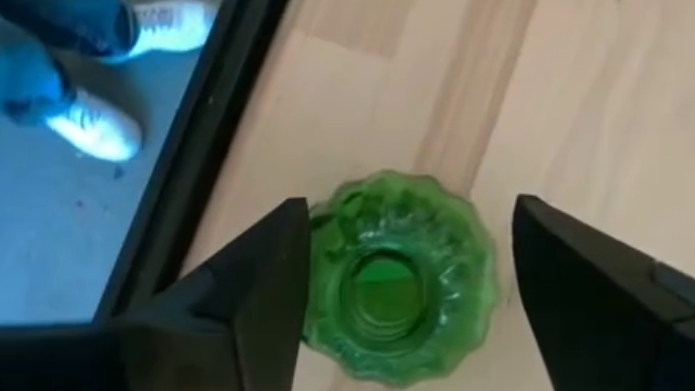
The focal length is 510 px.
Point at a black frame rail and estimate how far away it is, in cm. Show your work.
Pixel: (222, 111)
Edges: (191, 78), (247, 100)
Apparent size = √((247 − 191)² + (100 − 78)²) = 60 px
Actual size ≈ 2.5 cm
Depth = focal length × actual size / apparent size = 510 × 2.5 / 60 = 21.2 cm
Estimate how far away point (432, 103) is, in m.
0.204
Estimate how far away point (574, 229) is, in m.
0.087
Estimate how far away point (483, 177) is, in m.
0.197
